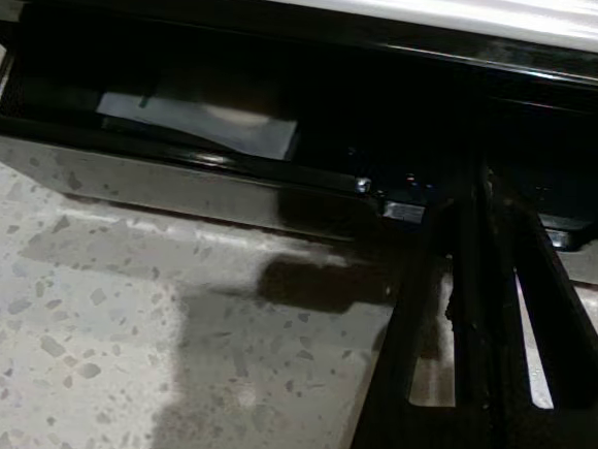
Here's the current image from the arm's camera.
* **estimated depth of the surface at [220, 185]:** 0.13 meters
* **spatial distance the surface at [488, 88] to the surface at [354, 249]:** 0.07 meters
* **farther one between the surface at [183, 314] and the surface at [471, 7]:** the surface at [183, 314]
